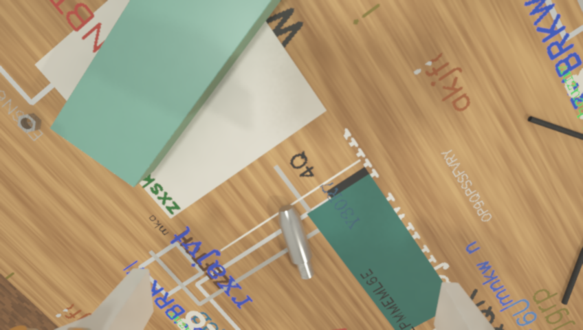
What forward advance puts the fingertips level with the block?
6.9 cm

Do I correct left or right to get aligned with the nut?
left

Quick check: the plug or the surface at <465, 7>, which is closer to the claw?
the plug

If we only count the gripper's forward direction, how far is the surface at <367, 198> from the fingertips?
9.9 cm

